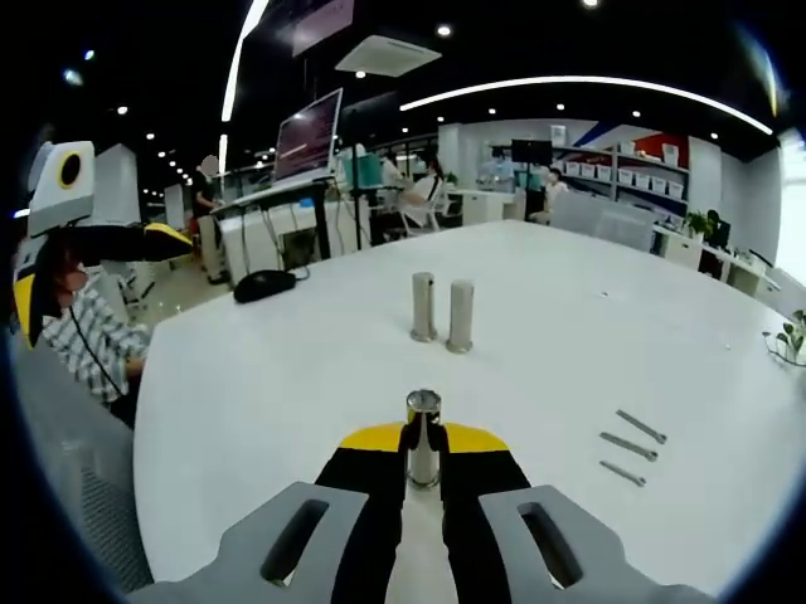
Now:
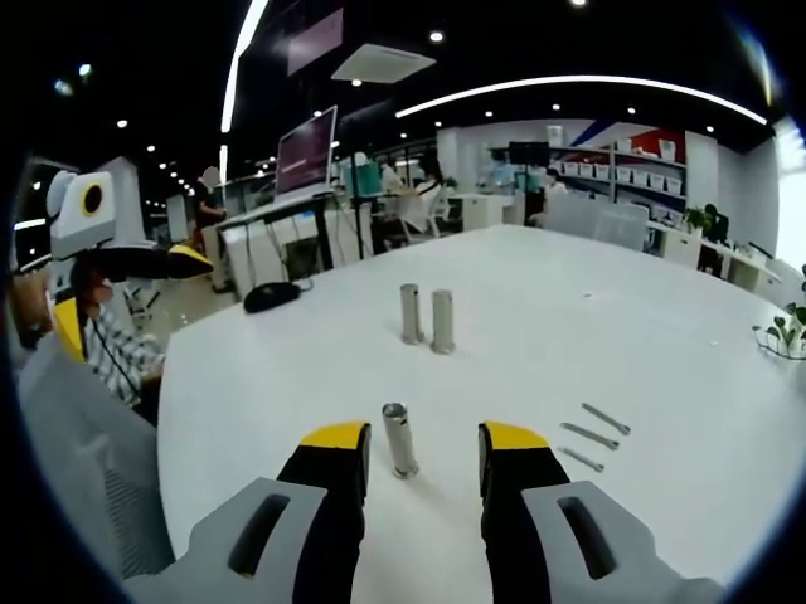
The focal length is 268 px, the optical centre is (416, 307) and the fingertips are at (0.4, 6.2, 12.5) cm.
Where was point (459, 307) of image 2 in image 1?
[476, 302]
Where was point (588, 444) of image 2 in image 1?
[627, 455]
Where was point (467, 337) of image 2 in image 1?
[482, 335]
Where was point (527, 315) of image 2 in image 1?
[545, 312]
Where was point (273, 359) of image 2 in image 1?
[265, 353]
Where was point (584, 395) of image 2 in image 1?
[617, 401]
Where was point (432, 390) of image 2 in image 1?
[451, 390]
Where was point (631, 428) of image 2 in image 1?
[667, 437]
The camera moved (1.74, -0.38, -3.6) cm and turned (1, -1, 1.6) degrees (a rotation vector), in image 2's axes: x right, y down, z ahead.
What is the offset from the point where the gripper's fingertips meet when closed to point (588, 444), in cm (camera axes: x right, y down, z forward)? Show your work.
Same point in image 1: (627, 455)
Lens distortion: too large to triangulate
Depth ~ 15.1 cm
Right of the camera ~ 13.0 cm
Down from the camera ~ 10.3 cm
Offset = (right, down, depth) - fingertips = (13.0, 10.3, 15.1) - (0.4, 6.2, 12.5) = (12.6, 4.1, 2.6) cm
Would the fingertips close on that exact spot? no
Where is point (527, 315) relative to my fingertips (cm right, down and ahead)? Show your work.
Same point in image 1: (545, 312)
Lens distortion: too large to triangulate
Depth ~ 34.1 cm
Right of the camera ~ 15.0 cm
Down from the camera ~ 1.0 cm
Offset = (right, down, depth) - fingertips = (15.0, 1.0, 34.1) - (0.4, 6.2, 12.5) = (14.6, -5.2, 21.6) cm
Would the fingertips close on that exact spot? no
